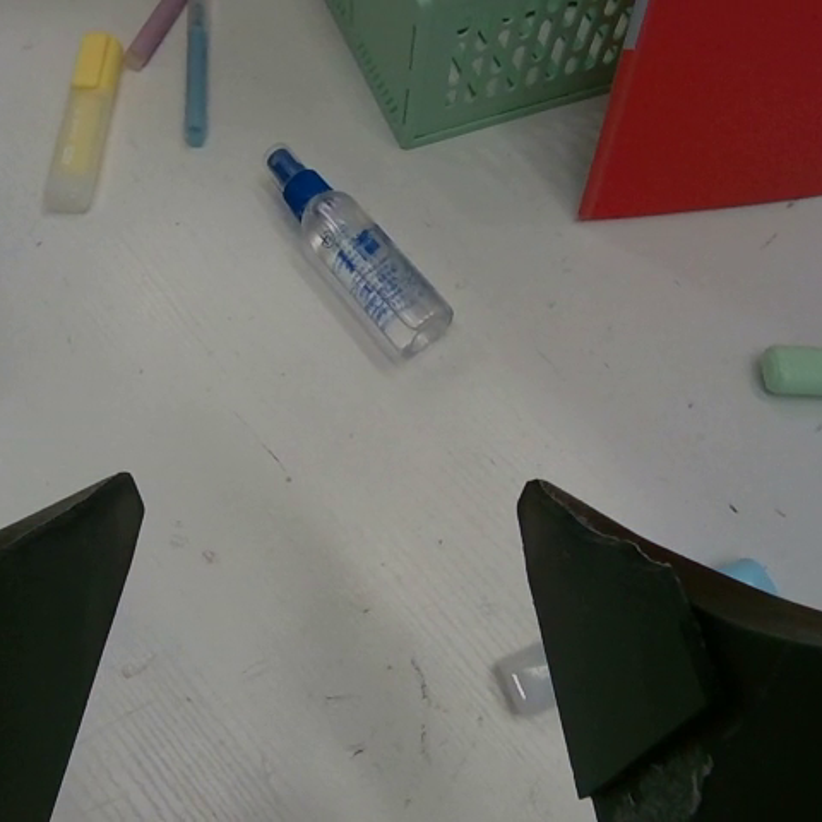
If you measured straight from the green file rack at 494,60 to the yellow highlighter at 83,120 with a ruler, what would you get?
Approximately 0.221 m
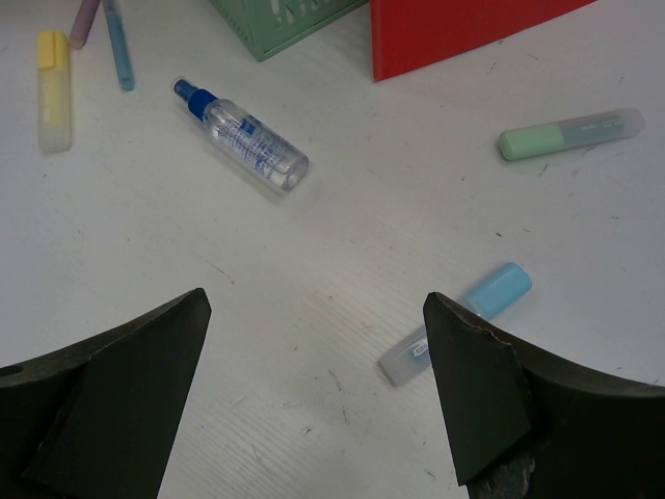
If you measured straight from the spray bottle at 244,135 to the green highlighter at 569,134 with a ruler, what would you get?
Approximately 0.250 m
